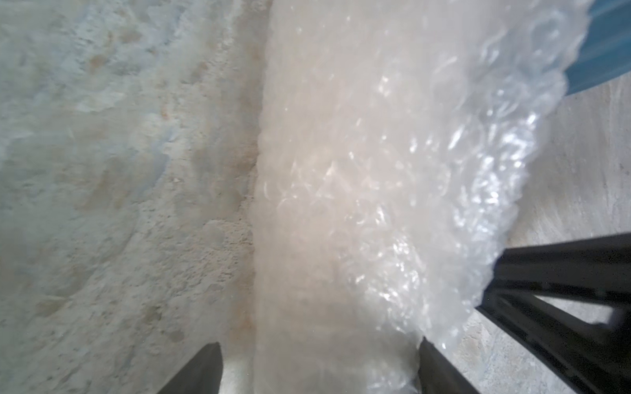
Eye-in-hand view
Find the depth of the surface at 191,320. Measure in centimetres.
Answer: Maybe 11.2 centimetres.
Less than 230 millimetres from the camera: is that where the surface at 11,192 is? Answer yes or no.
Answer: Yes
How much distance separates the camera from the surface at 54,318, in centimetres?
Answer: Roughly 9.6 centimetres.
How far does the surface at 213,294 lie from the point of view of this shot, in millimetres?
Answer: About 115 millimetres.
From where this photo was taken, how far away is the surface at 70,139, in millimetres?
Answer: I'd estimate 102 millimetres.
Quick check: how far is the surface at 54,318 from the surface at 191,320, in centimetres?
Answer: Best guess: 4.5 centimetres.
